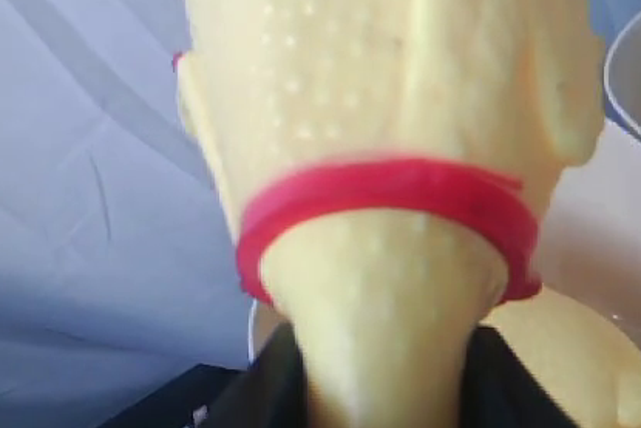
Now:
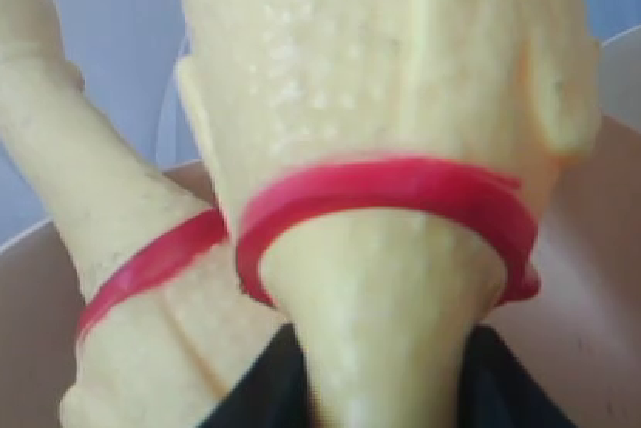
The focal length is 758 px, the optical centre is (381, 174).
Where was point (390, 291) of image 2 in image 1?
moved
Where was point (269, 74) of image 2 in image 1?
moved
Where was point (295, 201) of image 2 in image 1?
moved
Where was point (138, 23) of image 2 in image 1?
hidden
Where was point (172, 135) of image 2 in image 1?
hidden
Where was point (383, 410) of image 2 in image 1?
moved
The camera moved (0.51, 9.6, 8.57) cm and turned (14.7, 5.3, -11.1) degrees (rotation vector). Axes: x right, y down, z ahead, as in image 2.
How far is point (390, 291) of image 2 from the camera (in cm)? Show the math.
Same point in image 1: it moved, so can't triangulate
Estimated depth ≈ 9.1 cm
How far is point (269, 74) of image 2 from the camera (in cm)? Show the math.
Same point in image 1: it moved, so can't triangulate
Estimated depth ≈ 9.7 cm
